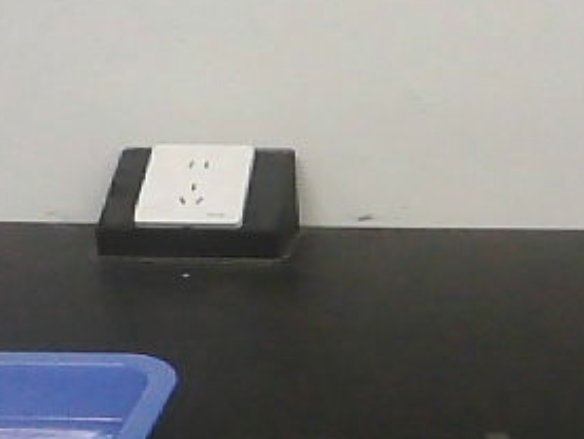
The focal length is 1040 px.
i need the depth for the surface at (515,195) 85.8 cm
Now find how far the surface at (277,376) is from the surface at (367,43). 34.4 cm
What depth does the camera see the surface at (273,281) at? 75.9 cm
